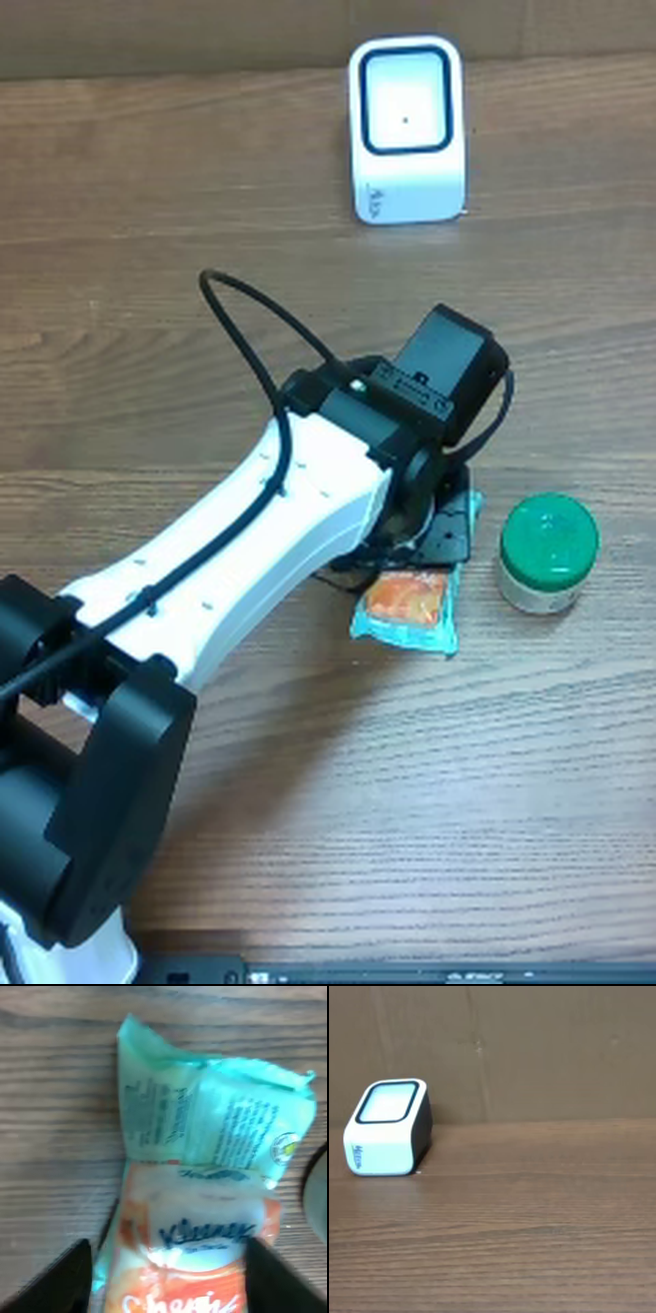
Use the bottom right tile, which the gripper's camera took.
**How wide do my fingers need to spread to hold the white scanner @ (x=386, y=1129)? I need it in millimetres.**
111 millimeters

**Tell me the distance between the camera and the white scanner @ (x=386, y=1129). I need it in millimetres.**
511 millimeters

